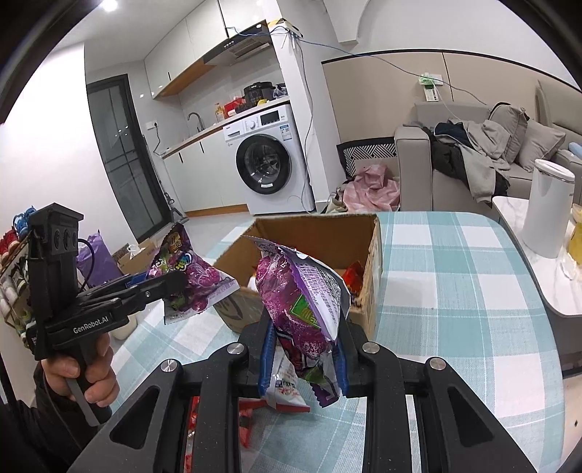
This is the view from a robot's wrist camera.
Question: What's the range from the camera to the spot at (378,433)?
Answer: about 4 centimeters

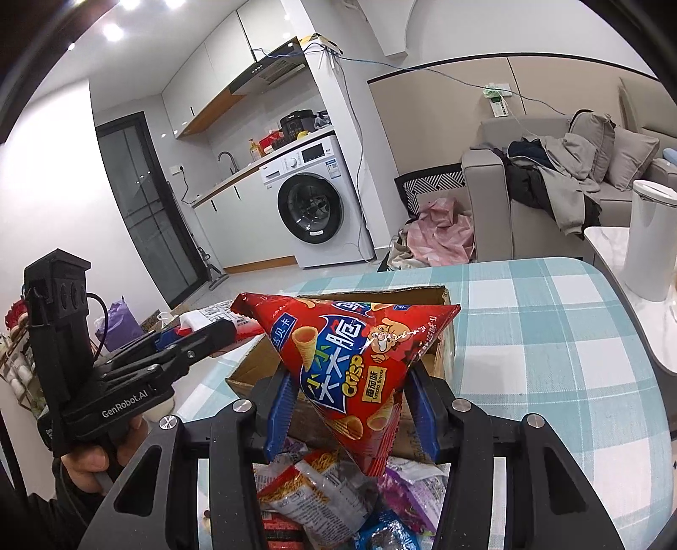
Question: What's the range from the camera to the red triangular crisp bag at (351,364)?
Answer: about 10 centimeters

